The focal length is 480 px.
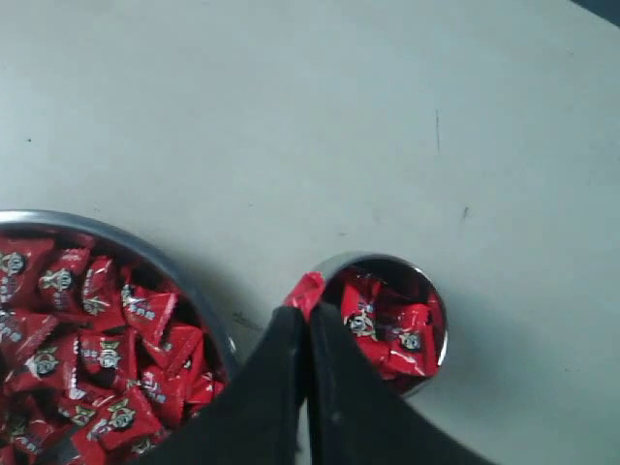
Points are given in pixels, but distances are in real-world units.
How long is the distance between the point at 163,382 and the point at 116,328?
0.040 meters

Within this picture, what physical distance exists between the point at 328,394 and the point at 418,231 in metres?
0.239

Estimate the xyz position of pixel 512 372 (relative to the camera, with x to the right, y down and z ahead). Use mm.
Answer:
(128, 100, 301)

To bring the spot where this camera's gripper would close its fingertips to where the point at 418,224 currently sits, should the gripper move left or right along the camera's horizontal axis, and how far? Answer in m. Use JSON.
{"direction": "right", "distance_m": 0.072}

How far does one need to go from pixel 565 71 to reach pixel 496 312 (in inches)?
6.89

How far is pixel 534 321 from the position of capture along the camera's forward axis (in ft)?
1.007

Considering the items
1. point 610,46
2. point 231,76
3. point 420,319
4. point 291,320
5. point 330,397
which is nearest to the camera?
point 330,397

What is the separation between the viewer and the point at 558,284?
312 mm

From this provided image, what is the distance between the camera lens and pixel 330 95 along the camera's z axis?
31.3 cm

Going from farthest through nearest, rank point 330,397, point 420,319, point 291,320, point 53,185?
point 53,185, point 420,319, point 291,320, point 330,397

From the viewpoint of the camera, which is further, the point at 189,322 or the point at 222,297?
the point at 222,297

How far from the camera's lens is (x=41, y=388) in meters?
0.255

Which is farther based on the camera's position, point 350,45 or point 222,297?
point 350,45

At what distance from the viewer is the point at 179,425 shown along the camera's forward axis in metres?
0.257

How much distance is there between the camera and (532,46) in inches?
13.20

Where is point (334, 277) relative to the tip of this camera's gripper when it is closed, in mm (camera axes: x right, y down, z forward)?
(13, -1, 106)

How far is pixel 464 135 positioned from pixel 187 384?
230mm

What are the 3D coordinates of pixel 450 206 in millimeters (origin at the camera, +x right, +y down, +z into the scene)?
(93, -3, 311)

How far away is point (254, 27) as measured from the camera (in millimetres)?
313

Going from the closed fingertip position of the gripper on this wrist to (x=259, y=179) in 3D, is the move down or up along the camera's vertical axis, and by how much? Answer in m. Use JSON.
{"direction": "up", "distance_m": 0.052}

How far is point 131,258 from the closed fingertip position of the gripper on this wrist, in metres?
0.168

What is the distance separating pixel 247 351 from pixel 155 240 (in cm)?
8.6

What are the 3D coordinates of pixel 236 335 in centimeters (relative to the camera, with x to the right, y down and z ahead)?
(-4.2, 7.3, 28.4)

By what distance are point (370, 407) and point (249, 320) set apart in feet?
0.722

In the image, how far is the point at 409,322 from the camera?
0.745ft

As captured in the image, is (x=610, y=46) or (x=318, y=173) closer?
(x=318, y=173)

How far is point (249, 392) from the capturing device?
7.7 centimetres
